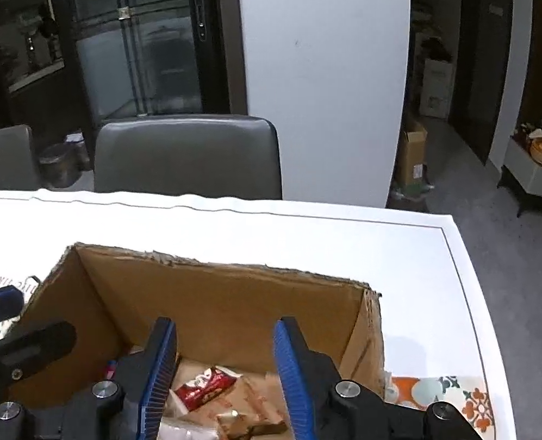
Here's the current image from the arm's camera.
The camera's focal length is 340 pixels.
Please compute the straight-line distance between pixel (332,273) and pixel (341,333). Use mm.
186 millimetres
Assess if pixel (484,325) is at a larger distance from the camera than pixel (113,44). (Y/N)
N
How far into the scene is pixel (341,333), counting from the camera in mm?
241 millimetres
distance from camera to pixel (425,374) in mm?
303 millimetres
How far is pixel (453,100) from where the picture was taken in mm?
2830 millimetres
I need the actual distance from pixel (425,374) to pixel (113,44), not the on-screen one. Use mm.
1534 millimetres
What's the depth of pixel (377,67) in this frame in mm?
1084 millimetres
Give me the depth of pixel (332,273). Use mm.
424 millimetres
